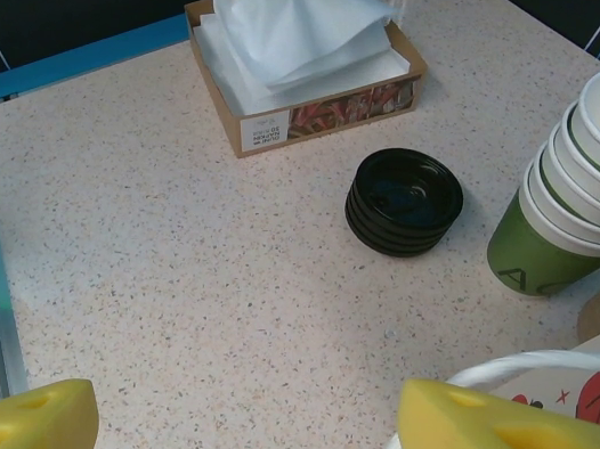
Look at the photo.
Input: Please check if the fingers are aligned to the white napkin at pixel (296, 26) within 4 cm. (yes/no)
Output: no
Input: Please check if the fingers are aligned to the brown cardboard box at pixel (257, 133) within 2 cm. (yes/no)
Output: no
Input: how far in front of the tool tip is the white napkin at pixel (296, 26), along the approach
Output: roughly 38.9 cm
